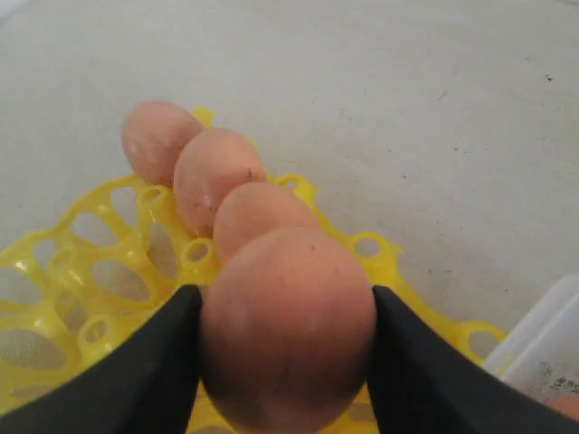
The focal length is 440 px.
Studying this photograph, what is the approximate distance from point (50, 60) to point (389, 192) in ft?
1.320

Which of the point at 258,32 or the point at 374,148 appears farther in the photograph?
the point at 258,32

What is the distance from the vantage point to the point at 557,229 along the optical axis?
0.193 metres

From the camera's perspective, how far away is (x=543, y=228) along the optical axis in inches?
7.67

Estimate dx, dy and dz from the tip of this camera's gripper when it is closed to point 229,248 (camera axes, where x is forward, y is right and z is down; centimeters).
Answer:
(4.1, -2.1, -1.4)

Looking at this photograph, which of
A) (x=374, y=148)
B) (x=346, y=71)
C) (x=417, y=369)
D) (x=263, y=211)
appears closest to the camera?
(x=417, y=369)

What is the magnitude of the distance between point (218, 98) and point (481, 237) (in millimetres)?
213

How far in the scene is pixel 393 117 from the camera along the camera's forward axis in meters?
0.267

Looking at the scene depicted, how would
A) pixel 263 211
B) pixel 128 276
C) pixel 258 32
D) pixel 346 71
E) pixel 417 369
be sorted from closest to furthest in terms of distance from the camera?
1. pixel 417 369
2. pixel 263 211
3. pixel 128 276
4. pixel 346 71
5. pixel 258 32

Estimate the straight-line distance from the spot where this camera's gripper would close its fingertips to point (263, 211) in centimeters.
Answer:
4.8

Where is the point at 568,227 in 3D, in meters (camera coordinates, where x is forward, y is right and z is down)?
(0.192, 0.119, 0.012)

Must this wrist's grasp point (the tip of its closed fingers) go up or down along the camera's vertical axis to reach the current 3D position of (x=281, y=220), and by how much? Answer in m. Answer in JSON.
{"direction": "up", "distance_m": 0.024}

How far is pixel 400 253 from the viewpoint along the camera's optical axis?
0.207m

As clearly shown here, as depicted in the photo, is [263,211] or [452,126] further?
[452,126]

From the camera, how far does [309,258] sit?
0.098 metres

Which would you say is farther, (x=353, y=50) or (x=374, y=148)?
(x=353, y=50)

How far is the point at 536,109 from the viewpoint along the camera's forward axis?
0.780 feet

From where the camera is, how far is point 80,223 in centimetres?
25.7

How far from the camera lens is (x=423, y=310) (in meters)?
0.178

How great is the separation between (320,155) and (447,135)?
7.1 centimetres

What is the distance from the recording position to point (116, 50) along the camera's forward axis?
43.4 centimetres

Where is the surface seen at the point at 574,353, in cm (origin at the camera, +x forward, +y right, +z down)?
(15.3, 9.7, 5.3)

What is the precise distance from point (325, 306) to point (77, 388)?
4.7 centimetres

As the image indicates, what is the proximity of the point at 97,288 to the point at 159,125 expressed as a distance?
83 millimetres

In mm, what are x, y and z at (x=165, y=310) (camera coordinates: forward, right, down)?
(100, -27, 25)

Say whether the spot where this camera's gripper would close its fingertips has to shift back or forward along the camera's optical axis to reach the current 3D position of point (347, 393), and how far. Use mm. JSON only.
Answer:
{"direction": "back", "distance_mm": 26}

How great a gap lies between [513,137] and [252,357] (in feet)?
0.647
